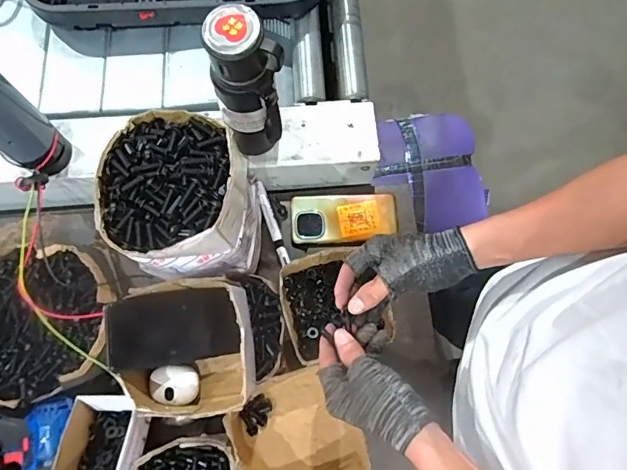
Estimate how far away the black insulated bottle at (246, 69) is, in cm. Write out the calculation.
Opposite edges: (231, 3), (266, 153)
Physical size across the line of sight ≈ 19.2 cm
Size in pixels = √((266 - 231)² + (153 - 3)²) = 154 px
Focal length ≈ 460 px
Depth = focal length × physical size / size in pixels = 460 × 19.2 / 154 = 57.4 cm
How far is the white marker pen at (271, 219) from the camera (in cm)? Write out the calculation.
Opposite edges: (256, 182), (286, 264)
Physical size across the line of sight ≈ 13.7 cm
Size in pixels = √((286 - 256)² + (264 - 182)²) = 87 px
Depth = focal length × physical size / size in pixels = 460 × 13.7 / 87 = 72.4 cm
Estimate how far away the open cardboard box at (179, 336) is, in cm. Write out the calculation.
Opposite edges: (106, 347), (253, 347)
Physical size across the line of sight ≈ 17.7 cm
Size in pixels = 253 - 106 = 147 px
Depth = focal length × physical size / size in pixels = 460 × 17.7 / 147 = 55.4 cm
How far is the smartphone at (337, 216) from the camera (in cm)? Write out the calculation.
Opposite edges: (290, 221), (396, 217)
Physical size across the line of sight ≈ 16.7 cm
Size in pixels = √((396 - 290)² + (221 - 217)²) = 106 px
Depth = focal length × physical size / size in pixels = 460 × 16.7 / 106 = 72.5 cm
